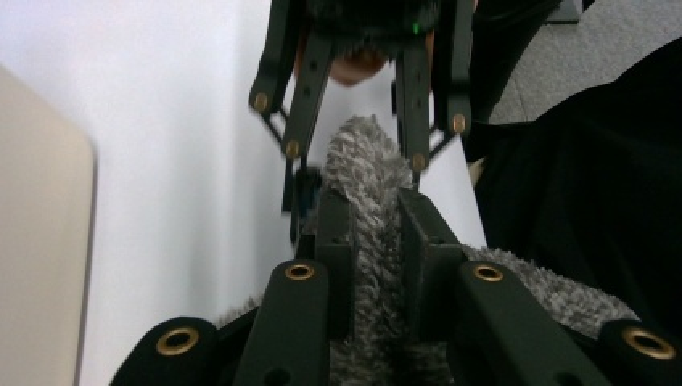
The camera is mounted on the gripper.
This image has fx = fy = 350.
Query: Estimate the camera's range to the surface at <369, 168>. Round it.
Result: It's about 10 centimeters away.
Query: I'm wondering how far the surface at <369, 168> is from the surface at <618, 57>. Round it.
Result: I'd say 147 centimeters.
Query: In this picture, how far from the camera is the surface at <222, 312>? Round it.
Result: The camera is 24 centimeters from the surface at <222, 312>.
